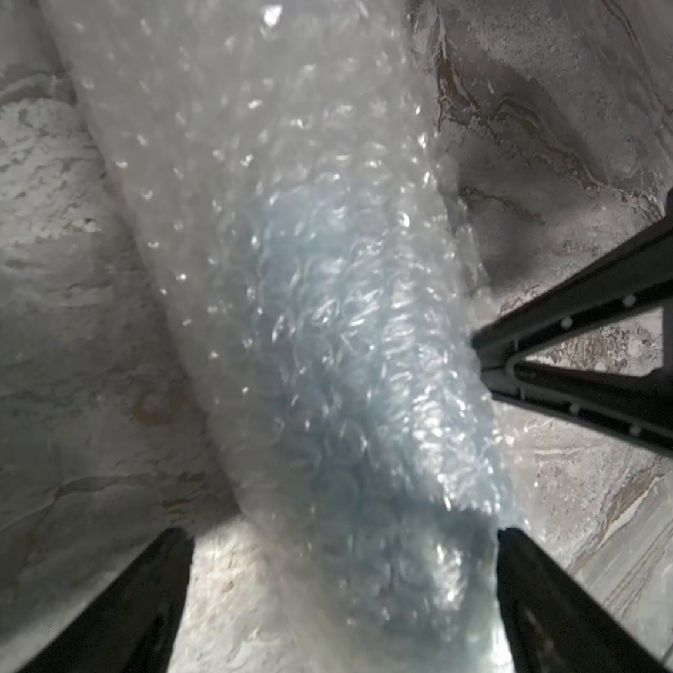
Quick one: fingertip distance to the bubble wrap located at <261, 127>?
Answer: 99 millimeters
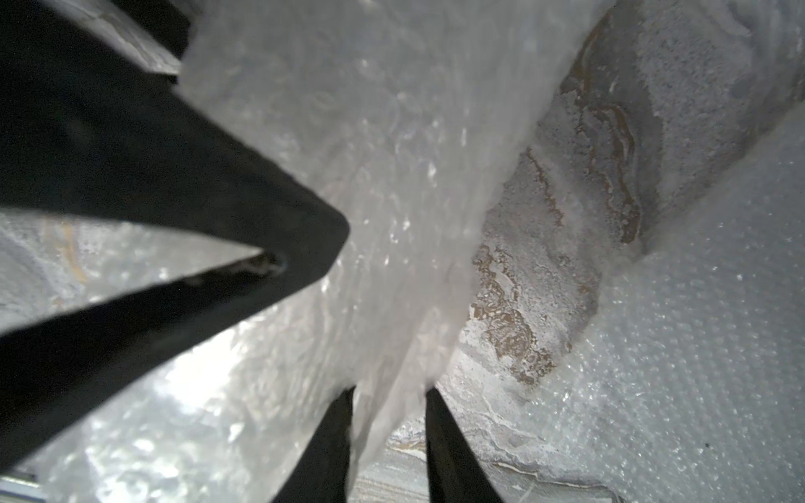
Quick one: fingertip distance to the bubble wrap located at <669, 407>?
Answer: 246 millimeters
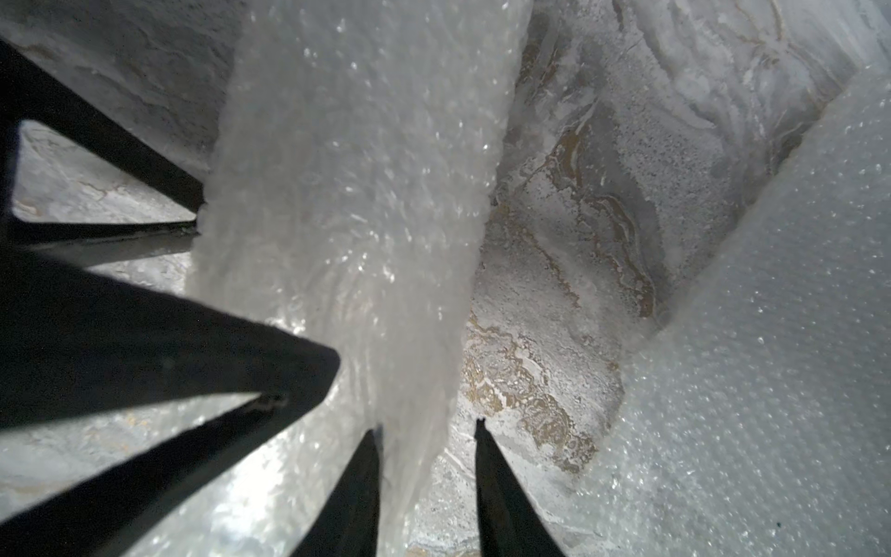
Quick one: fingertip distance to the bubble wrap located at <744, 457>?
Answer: 256 millimeters
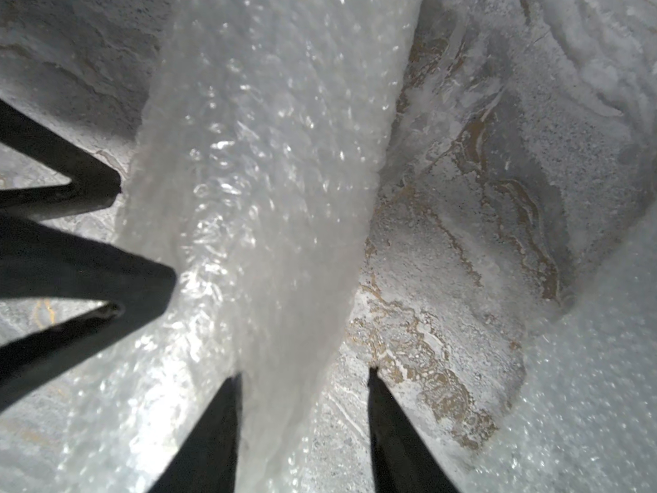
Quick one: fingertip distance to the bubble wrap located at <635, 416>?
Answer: 256 millimeters
